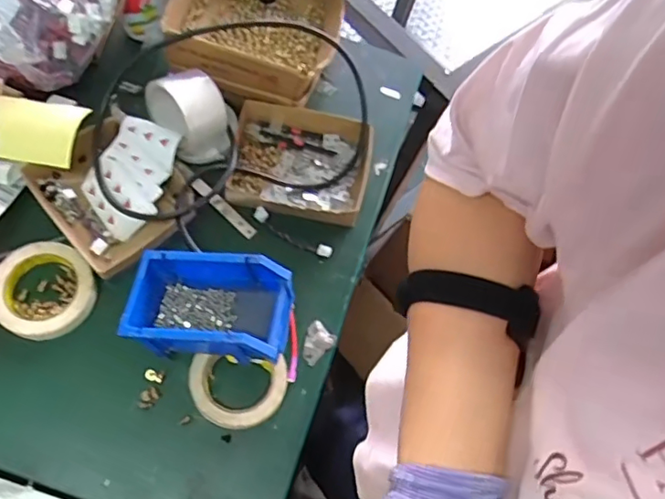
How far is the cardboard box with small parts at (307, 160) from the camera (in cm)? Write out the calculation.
Edges: (239, 150), (368, 174)
Actual span ~ 17.2 cm
Apparent span = sqrt((368 - 239)**2 + (174 - 150)**2) = 131 px
Focal length ~ 560 px
Depth = focal length * actual span / apparent span = 560 * 17.2 / 131 = 73.5 cm
